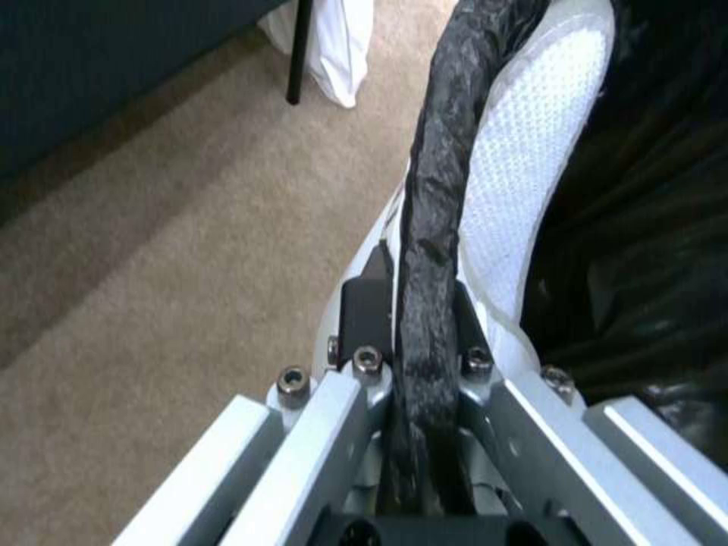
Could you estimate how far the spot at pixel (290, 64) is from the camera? about 678 mm
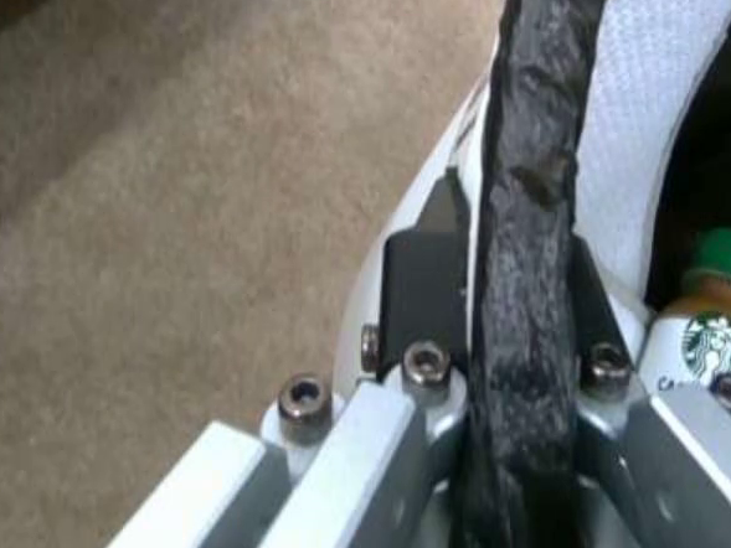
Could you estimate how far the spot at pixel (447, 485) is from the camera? about 99 mm
